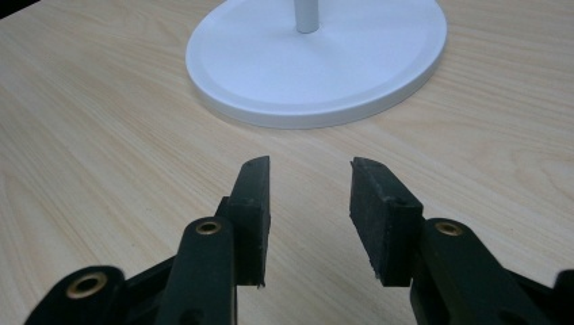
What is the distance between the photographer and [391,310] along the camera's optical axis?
123 millimetres

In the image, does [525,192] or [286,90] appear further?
[286,90]

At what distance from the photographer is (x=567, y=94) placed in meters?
0.177

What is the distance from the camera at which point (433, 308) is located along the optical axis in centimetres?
6.4

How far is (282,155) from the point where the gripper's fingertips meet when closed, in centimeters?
7.0

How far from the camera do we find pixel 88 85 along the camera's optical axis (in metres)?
0.260

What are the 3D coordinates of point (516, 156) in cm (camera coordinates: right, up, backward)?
(12.4, 0.3, -15.7)

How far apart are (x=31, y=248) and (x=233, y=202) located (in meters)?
0.168

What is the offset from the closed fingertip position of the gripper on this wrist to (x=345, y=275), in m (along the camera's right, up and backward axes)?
(0.018, -0.045, -0.022)

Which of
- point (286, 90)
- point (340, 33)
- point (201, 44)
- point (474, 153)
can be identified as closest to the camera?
point (474, 153)

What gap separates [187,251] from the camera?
0.061 m

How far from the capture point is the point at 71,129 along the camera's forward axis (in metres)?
0.227

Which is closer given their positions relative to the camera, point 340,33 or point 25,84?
point 340,33

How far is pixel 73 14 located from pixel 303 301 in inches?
17.00

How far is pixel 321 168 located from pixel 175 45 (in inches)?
7.96

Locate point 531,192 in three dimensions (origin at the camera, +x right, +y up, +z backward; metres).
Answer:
(0.121, -0.015, -0.144)

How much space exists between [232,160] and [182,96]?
0.083 m

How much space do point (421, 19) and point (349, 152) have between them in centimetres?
13.3

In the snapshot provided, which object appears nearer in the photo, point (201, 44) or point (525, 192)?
point (525, 192)

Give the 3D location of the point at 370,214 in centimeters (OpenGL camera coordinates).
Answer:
(2.3, -1.5, -8.2)

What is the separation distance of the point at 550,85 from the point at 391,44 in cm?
10.1

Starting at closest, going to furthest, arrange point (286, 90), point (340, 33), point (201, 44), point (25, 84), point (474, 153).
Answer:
point (474, 153) → point (286, 90) → point (340, 33) → point (201, 44) → point (25, 84)

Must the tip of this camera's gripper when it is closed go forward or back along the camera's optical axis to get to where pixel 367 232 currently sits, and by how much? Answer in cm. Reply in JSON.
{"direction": "back", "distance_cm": 2.7}

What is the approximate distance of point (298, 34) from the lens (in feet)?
0.789

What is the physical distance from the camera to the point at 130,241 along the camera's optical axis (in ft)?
0.528

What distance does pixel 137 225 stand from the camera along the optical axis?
166mm

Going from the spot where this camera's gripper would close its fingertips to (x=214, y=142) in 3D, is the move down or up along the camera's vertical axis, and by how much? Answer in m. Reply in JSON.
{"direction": "up", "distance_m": 0.019}
